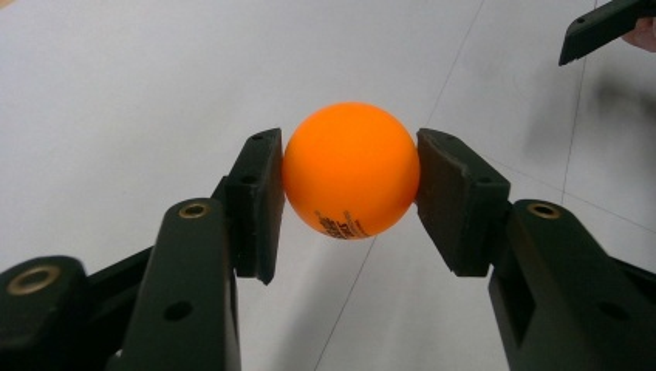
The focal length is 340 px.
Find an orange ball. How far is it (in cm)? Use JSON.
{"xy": [350, 170], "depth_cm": 7.7}
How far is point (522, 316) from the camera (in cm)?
6.5
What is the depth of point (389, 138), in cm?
8.2
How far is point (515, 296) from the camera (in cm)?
6.8
